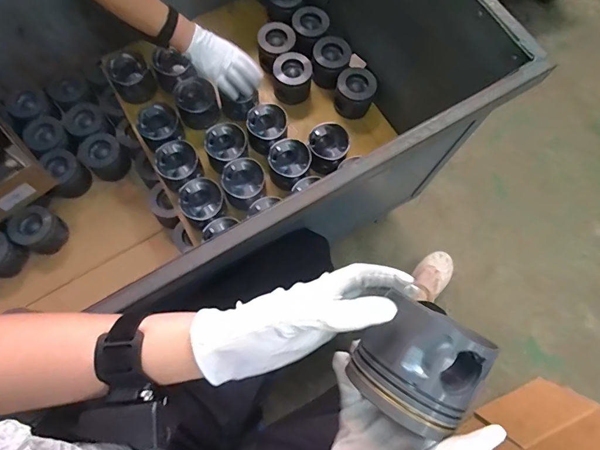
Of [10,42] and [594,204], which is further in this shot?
[594,204]

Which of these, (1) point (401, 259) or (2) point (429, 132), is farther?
(1) point (401, 259)

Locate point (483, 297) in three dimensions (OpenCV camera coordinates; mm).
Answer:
(517, 204, 1094)

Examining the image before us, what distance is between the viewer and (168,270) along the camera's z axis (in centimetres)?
43.3

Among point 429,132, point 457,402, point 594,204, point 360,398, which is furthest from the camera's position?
point 594,204

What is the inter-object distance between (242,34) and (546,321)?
1.178 meters

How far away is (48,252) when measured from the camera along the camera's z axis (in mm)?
871

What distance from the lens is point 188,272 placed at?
0.430 m

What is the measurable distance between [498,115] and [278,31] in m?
0.803

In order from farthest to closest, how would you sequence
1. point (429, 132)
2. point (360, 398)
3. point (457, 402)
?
point (429, 132), point (360, 398), point (457, 402)

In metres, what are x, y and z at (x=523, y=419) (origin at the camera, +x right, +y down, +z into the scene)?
(0.515, 0.447, 0.895)

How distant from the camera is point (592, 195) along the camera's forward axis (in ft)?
4.033

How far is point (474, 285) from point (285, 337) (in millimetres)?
992

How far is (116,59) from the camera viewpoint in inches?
35.54

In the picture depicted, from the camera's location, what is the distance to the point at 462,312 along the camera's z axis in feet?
3.505

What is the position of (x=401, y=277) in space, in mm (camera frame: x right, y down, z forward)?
(84, 43, 321)

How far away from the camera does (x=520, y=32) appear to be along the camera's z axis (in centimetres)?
55.6

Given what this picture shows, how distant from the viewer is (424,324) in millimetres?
265

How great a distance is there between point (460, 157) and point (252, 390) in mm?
1043

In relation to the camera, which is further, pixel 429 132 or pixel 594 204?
pixel 594 204

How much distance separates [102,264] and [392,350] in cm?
80.9

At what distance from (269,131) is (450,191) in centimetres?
67.4

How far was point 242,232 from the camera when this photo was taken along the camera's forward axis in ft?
1.455
